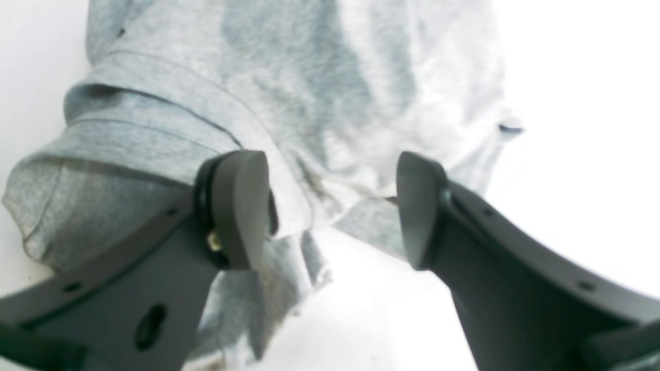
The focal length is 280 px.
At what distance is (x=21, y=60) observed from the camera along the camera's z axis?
219 mm

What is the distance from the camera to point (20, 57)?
21.9 centimetres

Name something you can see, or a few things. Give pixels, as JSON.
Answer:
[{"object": "T-shirt", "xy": [309, 77]}]

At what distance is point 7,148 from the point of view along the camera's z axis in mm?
210
